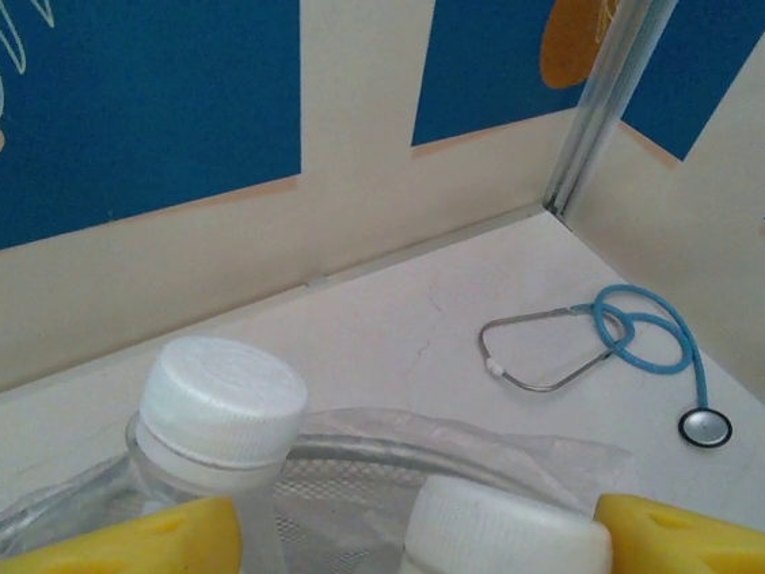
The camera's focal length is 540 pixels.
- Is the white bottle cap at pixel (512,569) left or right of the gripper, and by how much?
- Measured left/right from the fingertips, the white bottle cap at pixel (512,569) sits 1.5 centimeters right.
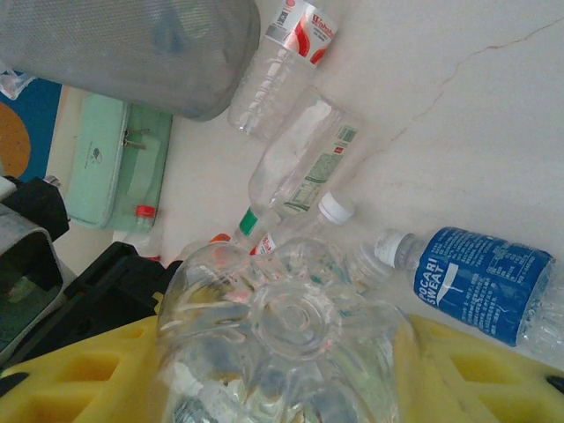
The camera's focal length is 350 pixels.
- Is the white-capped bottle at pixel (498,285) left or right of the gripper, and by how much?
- Measured left/right from the fingertips, the white-capped bottle at pixel (498,285) sits 13.2 centimeters right.
